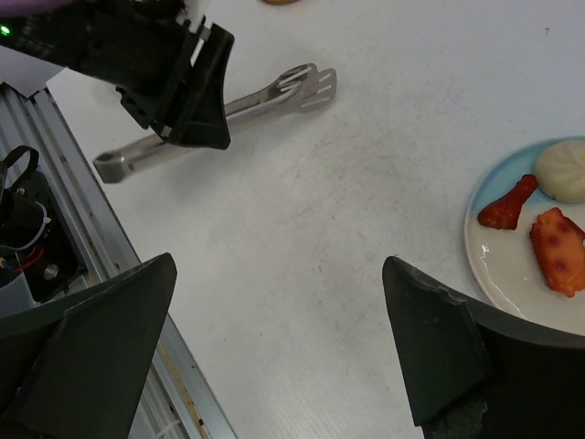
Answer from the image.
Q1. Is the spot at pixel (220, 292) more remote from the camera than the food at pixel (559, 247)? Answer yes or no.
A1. Yes

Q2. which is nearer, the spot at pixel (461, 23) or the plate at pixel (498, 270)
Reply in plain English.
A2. Of the spot at pixel (461, 23) and the plate at pixel (498, 270), the camera is closer to the plate at pixel (498, 270).

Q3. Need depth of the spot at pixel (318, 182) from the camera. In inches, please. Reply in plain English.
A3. The spot at pixel (318, 182) lies at roughly 15.8 inches from the camera.

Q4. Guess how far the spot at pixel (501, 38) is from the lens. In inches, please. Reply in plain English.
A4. The camera sees the spot at pixel (501, 38) at a depth of 16.3 inches.

